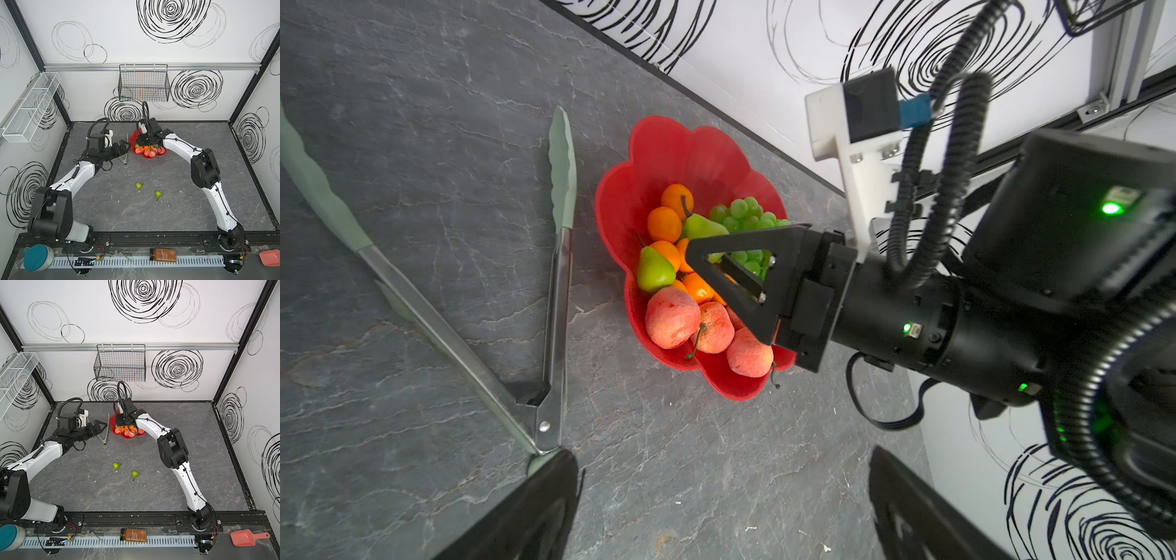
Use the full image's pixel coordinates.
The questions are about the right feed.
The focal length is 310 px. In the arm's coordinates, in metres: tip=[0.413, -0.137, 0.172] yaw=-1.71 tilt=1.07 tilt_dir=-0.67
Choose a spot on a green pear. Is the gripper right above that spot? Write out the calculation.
Green pear: pixel (654, 269)
Going straight down, the gripper lands at: (551, 444)
Error right in the picture ≈ 0.039 m
Error up in the picture ≈ 0.115 m
Picture right, in the arm's axes = (cos(yaw), sin(yaw)) = (cos(-1.71), sin(-1.71)) = (-0.139, -0.990)
Picture up, in the arm's axes = (-sin(yaw), cos(yaw)) = (0.990, -0.139)
Move = error right × picture right + error up × picture up = 0.039 × (-0.139, -0.990) + 0.115 × (0.990, -0.139) = (0.108, -0.055) m
New position = tip + move = (0.413, -0.137) + (0.108, -0.055) = (0.521, -0.192) m
Distance to move = √(0.108² + (-0.055)²) = 0.121 m
Lined up (within 0.02 m)? 0.121 ≥ 0.02, so no
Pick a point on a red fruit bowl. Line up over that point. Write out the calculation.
Red fruit bowl: pixel (677, 145)
Going straight down, the gripper lands at: (551, 444)
Error right in the picture ≈ 0.054 m
Error up in the picture ≈ 0.243 m
Picture right, in the arm's axes = (cos(yaw), sin(yaw)) = (cos(-1.71), sin(-1.71)) = (-0.139, -0.990)
Picture up, in the arm's axes = (-sin(yaw), cos(yaw)) = (0.990, -0.139)
Move = error right × picture right + error up × picture up = 0.054 × (-0.139, -0.990) + 0.243 × (0.990, -0.139) = (0.233, -0.087) m
New position = tip + move = (0.413, -0.137) + (0.233, -0.087) = (0.646, -0.224) m
Distance to move = √(0.233² + (-0.087)²) = 0.249 m
Lined up before the move (within 0.02 m)? 0.249 ≥ 0.02, so no
